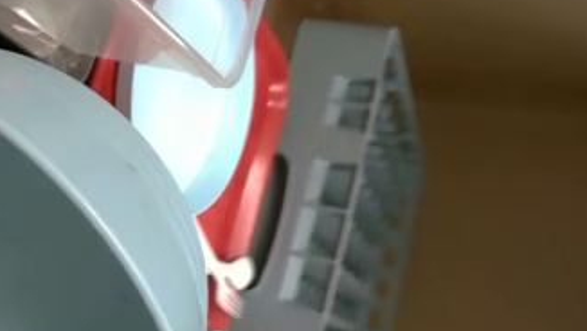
Prompt: Guess how far the point at (215, 45) is from the lens. Use centimetres. Round it. Just the number.
Response: 29

Prompt: Guess how far the point at (314, 241) is from the lens. Use centimetres. Round it. Just the number.
Response: 59

Prompt: Guess how far the point at (180, 135) is from the lens. Use centimetres. Round it. Just the number.
Response: 44

